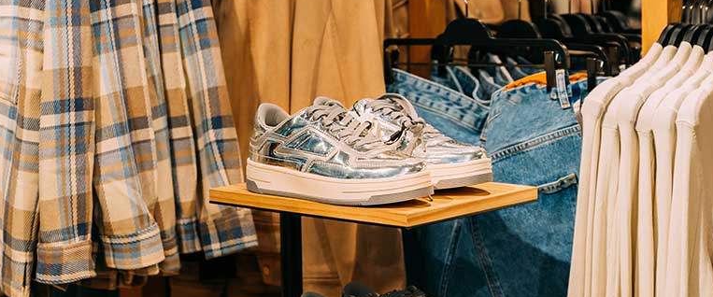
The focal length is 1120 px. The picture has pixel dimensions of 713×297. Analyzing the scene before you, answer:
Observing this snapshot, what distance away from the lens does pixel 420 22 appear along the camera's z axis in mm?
2360

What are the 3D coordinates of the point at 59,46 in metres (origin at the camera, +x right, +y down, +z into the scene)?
(-0.49, -0.17, 1.83)

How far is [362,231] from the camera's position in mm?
2111

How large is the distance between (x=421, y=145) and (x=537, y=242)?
40 centimetres

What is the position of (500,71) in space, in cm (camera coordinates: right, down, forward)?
(30, -16, 230)

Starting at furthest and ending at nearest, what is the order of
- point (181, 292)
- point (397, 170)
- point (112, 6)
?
1. point (181, 292)
2. point (112, 6)
3. point (397, 170)

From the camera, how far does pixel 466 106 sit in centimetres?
216

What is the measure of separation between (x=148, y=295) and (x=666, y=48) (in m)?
1.12

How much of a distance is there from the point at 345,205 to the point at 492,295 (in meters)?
0.59

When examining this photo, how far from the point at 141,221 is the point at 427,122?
608mm

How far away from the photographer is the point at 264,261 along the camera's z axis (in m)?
2.16

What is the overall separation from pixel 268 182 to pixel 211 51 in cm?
42

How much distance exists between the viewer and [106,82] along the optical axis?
188cm

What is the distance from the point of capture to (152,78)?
1.96 metres

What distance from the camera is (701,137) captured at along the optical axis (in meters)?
1.68

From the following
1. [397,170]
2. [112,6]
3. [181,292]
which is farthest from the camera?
[181,292]

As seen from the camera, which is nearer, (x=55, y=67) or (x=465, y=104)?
(x=55, y=67)

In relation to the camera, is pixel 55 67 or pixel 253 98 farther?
pixel 253 98

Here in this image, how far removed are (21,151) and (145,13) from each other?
1.06ft

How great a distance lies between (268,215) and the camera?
2.16 metres

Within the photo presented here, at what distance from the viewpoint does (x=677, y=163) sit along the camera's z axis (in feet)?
5.46

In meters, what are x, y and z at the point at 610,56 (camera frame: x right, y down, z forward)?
(0.49, -0.18, 2.17)
